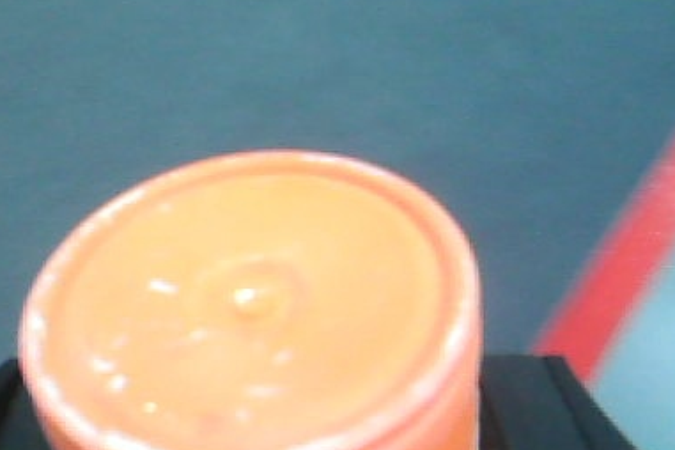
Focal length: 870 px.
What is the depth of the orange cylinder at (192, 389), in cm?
8.4
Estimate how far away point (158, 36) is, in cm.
58.7
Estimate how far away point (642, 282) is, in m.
0.474
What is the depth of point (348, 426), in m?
0.078
